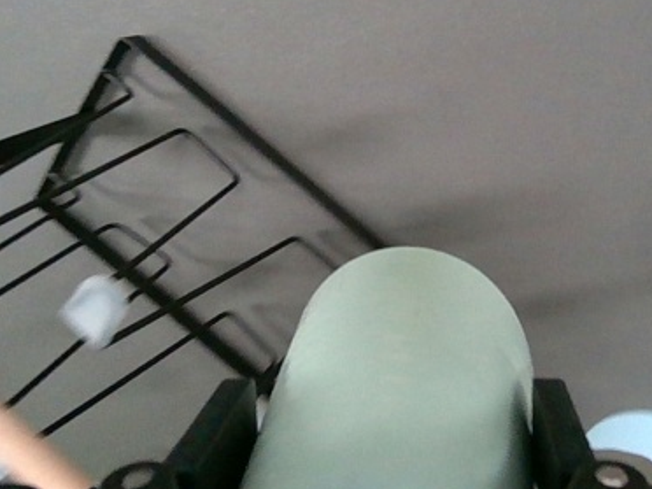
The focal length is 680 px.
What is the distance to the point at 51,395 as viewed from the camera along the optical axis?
527 mm

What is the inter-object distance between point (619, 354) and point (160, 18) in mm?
314

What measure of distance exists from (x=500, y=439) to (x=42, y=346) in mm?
442

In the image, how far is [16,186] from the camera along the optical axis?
46.1 centimetres

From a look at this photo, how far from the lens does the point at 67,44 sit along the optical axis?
0.405 meters

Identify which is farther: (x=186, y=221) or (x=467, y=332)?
(x=186, y=221)

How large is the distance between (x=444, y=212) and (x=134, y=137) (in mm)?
189

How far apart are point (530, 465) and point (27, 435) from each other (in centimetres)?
20.3

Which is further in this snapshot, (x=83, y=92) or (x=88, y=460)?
(x=88, y=460)

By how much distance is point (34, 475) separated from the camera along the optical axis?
269 mm

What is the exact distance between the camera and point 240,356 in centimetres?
45.1

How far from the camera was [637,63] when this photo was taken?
299 millimetres

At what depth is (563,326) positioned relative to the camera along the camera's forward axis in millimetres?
368

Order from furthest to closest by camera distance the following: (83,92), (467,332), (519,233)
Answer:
(83,92) → (519,233) → (467,332)

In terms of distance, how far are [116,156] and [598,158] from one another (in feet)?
0.916

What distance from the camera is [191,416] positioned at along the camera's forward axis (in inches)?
19.24

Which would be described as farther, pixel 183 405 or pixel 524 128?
pixel 183 405

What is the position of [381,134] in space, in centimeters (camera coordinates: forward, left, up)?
(35.9, -3.0, 5.9)

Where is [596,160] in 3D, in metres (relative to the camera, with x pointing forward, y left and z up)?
(0.324, -0.136, 0.042)

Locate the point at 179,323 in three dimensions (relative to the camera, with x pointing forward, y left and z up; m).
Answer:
(0.451, 0.090, -0.048)

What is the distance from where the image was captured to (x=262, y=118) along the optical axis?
380 mm

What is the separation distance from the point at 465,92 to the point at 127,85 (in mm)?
193

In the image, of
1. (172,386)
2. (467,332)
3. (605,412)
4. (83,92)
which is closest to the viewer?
(467,332)
